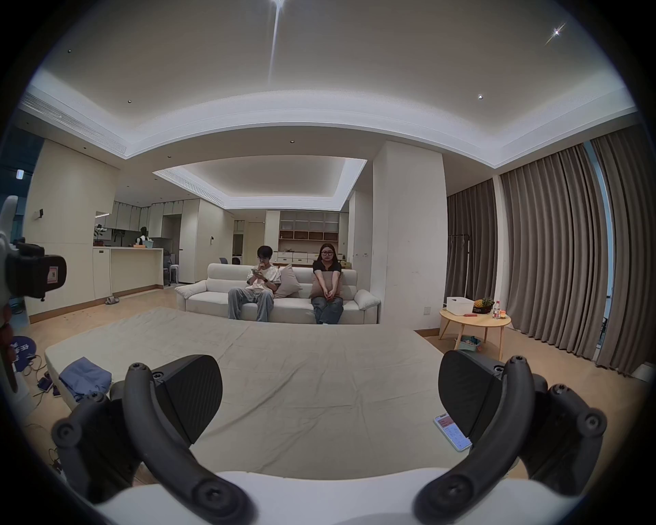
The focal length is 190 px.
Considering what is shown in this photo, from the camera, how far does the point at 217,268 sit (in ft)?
8.884

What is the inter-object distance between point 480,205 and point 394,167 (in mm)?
2068

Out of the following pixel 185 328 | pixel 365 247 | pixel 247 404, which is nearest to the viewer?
pixel 247 404

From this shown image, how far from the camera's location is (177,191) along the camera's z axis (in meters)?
3.650

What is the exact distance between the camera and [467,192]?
2.988m

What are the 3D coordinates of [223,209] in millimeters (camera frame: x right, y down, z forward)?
(-3494, -1788, 5752)

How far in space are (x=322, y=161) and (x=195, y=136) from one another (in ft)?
7.319

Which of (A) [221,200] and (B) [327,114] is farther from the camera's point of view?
(A) [221,200]

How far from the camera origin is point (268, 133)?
1.919 metres

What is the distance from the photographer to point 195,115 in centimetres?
159.1

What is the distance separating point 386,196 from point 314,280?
132.2 cm

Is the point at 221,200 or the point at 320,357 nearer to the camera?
the point at 320,357

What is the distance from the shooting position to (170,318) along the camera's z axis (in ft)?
3.423

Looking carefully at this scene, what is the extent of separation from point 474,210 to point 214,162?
16.424 ft

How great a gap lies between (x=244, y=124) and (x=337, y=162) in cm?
195.0

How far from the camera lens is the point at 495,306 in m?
1.360

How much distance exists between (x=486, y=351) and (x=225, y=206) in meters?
7.114

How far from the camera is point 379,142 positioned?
2038mm

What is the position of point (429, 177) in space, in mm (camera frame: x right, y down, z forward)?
(1243, -1041, 2010)

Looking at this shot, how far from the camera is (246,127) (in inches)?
68.74

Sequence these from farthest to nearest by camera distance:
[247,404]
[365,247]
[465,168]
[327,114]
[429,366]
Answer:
[365,247], [465,168], [327,114], [429,366], [247,404]

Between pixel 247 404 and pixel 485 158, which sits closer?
pixel 247 404

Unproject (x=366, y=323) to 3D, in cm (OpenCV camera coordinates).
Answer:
(45.0, 69.5, 214.3)
